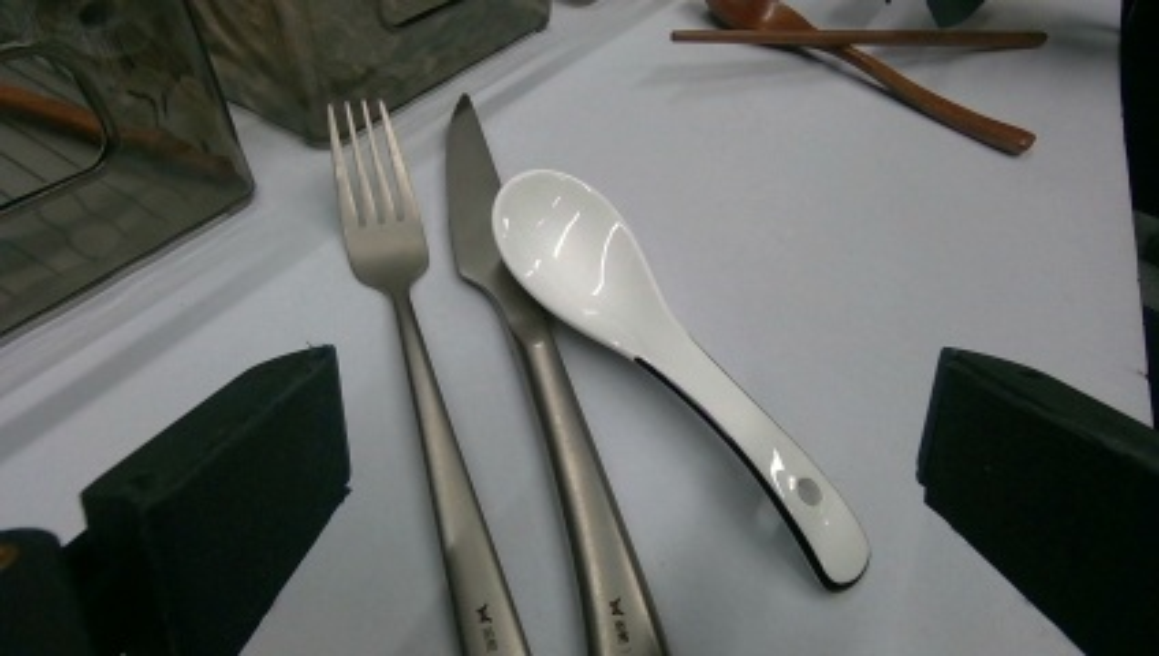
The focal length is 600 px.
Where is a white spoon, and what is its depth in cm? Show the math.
Location: (569, 250)
Opposite edges: (506, 185), (867, 546)
Apparent size = sqrt((867 - 506)^2 + (546 - 185)^2) = 511 px
Physical size: about 13.2 cm
Distance = focal length * physical size / apparent size = 600 * 13.2 / 511 = 15.5 cm
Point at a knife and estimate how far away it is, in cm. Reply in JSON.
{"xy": [621, 621], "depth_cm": 11.7}
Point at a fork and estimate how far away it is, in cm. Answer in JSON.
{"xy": [384, 239], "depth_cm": 18.2}
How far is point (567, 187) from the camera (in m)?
0.181
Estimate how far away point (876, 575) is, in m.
0.135
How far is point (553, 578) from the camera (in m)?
0.127
